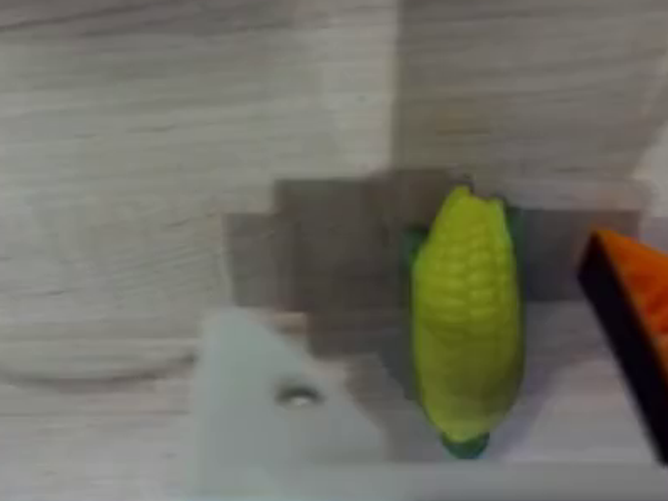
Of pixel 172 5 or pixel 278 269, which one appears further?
pixel 278 269

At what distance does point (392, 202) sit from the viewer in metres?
0.192

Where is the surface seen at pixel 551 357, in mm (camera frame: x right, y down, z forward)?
(77, 38, 217)

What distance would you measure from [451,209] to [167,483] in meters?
0.151

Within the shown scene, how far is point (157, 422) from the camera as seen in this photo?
0.224m

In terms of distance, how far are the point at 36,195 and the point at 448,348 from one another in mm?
136

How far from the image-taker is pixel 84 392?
0.217m

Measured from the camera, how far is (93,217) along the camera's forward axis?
7.52 inches

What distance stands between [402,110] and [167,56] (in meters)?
0.069

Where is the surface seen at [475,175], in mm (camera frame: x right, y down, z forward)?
(43, -23, 190)

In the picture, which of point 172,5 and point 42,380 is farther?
point 42,380

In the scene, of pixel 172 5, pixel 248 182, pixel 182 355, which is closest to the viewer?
pixel 172 5

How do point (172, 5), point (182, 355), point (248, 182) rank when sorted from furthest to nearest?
point (182, 355) > point (248, 182) > point (172, 5)

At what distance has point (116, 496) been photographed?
0.779 feet

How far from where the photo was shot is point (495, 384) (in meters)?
0.193

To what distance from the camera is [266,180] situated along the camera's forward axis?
188 millimetres

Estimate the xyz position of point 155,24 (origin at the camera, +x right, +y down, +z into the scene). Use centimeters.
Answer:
(-4.9, -6.3, 16.9)

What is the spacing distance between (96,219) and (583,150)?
152mm

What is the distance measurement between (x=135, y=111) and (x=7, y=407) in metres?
0.121

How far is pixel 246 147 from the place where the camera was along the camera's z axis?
18.4cm

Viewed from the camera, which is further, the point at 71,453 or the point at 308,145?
the point at 71,453

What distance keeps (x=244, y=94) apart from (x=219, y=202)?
34 mm

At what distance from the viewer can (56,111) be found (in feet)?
0.584
